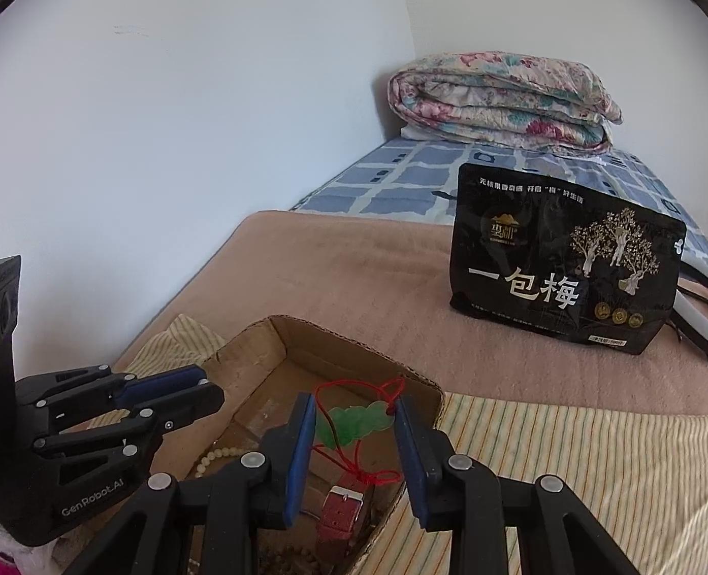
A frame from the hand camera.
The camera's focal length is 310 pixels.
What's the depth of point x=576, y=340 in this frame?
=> Estimated at 10.2 in.
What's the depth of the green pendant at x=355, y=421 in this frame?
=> Estimated at 4.6 in.
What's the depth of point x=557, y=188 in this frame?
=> Estimated at 8.5 in.
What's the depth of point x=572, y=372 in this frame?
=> Estimated at 9.2 in.
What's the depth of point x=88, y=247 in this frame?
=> Estimated at 11.7 in.
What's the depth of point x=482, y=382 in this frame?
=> Estimated at 9.7 in.
